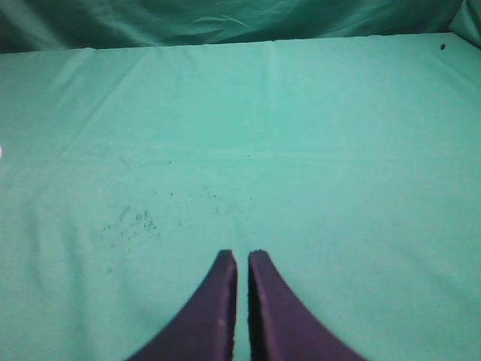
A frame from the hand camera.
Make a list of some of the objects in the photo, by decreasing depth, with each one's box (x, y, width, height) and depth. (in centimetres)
- green cloth: [0, 0, 461, 52]; 73.2 cm
- green cloth: [0, 34, 481, 327]; 36.0 cm

